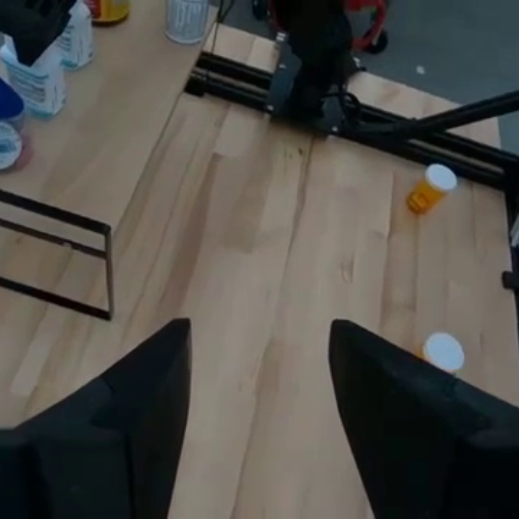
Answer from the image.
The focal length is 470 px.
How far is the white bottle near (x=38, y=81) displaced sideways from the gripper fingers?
Best guess: 186 millimetres left.
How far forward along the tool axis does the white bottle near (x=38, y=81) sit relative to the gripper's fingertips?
Looks like 367 millimetres.
